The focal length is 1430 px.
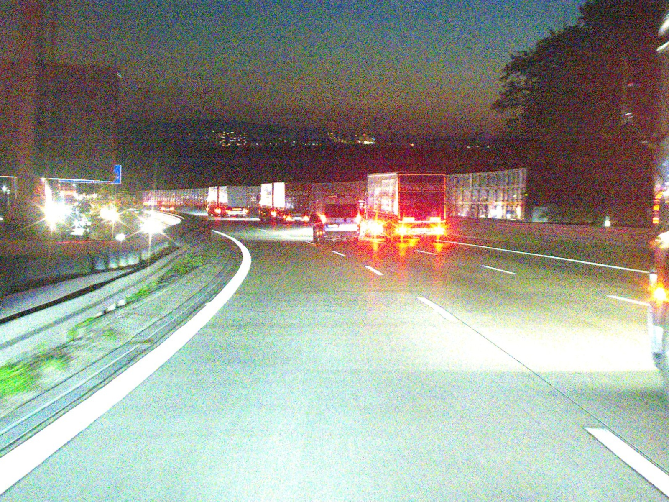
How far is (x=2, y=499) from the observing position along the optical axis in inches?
313

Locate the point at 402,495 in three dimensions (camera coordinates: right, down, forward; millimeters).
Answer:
(380, 1363, 8030)

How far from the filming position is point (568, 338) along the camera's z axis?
61.1ft

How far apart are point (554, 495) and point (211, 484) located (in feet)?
6.60

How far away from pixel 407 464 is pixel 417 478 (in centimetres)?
49

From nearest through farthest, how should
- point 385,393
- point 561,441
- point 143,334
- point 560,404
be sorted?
1. point 561,441
2. point 560,404
3. point 385,393
4. point 143,334

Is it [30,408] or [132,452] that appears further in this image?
[30,408]

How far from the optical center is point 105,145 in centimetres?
2269

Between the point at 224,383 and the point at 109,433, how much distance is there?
324 cm

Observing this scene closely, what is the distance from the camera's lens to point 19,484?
8.48 m

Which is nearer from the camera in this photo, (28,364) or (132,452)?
(132,452)

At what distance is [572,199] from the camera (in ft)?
262

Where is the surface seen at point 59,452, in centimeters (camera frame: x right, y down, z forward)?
(-185, 134, 965)

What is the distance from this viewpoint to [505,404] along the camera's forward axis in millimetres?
12028

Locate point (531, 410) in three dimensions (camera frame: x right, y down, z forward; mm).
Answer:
(1618, 1301, 11743)

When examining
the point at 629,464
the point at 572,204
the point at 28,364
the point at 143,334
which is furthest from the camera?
the point at 572,204

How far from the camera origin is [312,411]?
38.3 feet

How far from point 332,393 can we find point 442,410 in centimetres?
146

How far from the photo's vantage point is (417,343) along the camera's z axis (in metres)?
18.0

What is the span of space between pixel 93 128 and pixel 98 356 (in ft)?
23.3

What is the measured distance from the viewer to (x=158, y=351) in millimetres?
17315

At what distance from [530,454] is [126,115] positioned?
14.3 metres

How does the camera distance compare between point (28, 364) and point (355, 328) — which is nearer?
point (28, 364)
